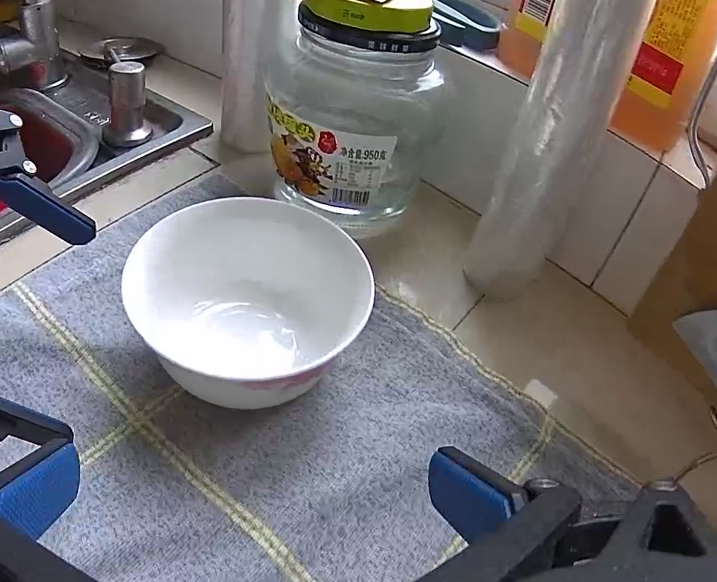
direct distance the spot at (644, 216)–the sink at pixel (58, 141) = 0.435 m
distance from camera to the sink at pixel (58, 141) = 0.384 m
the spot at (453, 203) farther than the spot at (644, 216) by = 0.085 m
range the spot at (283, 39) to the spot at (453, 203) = 0.169 m
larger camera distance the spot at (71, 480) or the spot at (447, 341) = The spot at (447, 341)
